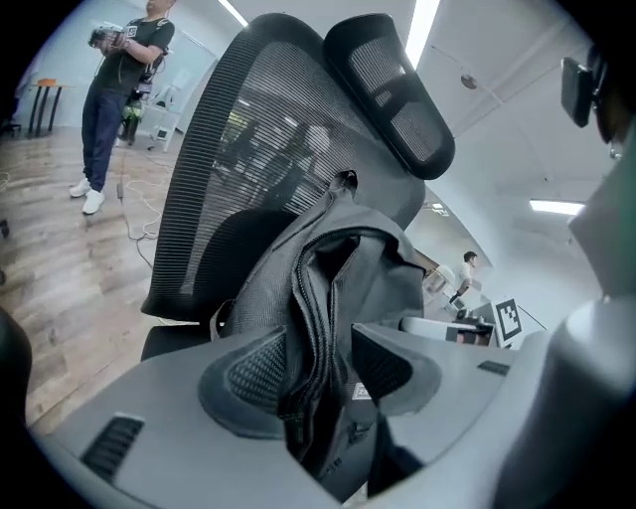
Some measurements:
Question: What distance separates the point at (440, 231) from the camera (cm)? Roughly is fine.
Answer: I'd say 361 cm.

Question: Does this frame include the backrest?
Answer: yes

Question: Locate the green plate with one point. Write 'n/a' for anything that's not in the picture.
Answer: n/a

Question: Depth of the point at (266, 177) from the viewer (cm)? Roughly is fine.
Answer: 18 cm from the camera.

